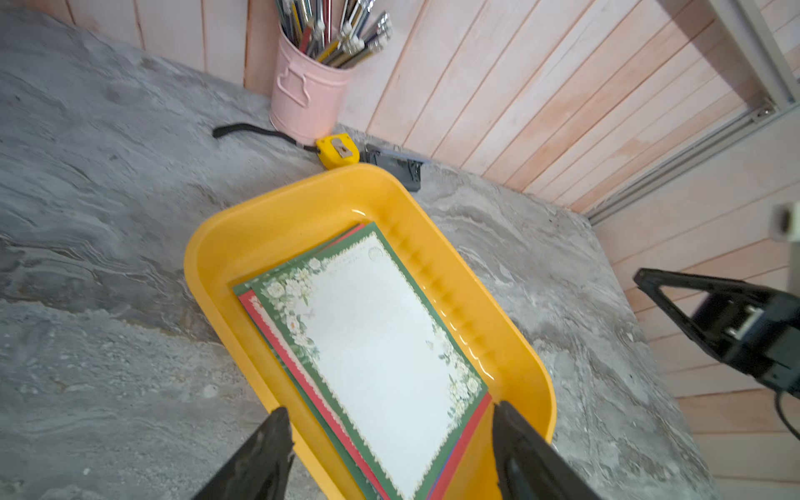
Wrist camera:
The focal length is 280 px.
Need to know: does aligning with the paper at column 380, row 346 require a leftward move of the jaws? yes
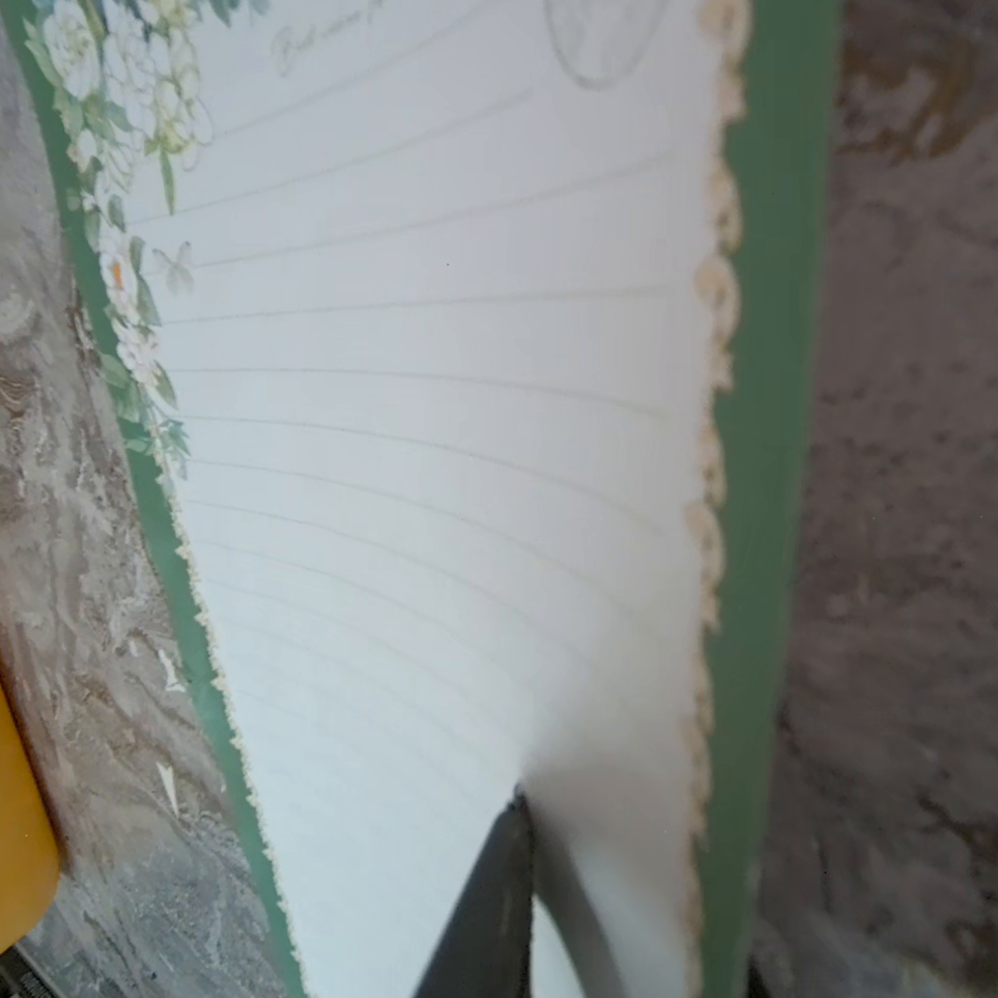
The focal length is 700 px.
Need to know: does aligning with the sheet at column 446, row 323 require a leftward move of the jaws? yes
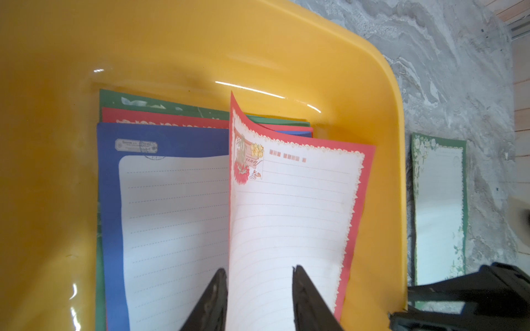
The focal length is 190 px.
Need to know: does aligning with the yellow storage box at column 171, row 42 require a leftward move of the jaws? yes
